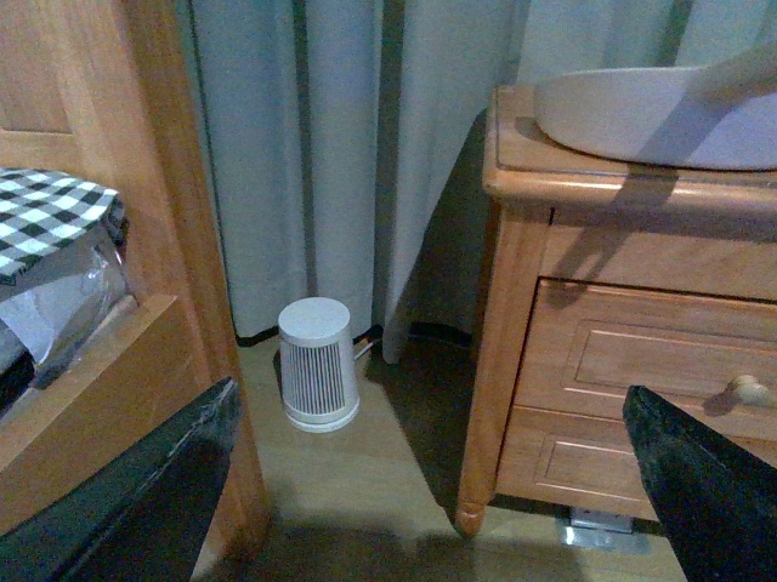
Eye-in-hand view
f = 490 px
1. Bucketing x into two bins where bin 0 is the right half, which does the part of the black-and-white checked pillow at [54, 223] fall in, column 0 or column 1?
Column 1
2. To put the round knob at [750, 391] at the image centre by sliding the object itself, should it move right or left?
Left
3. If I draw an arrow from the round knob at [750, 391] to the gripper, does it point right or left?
Left
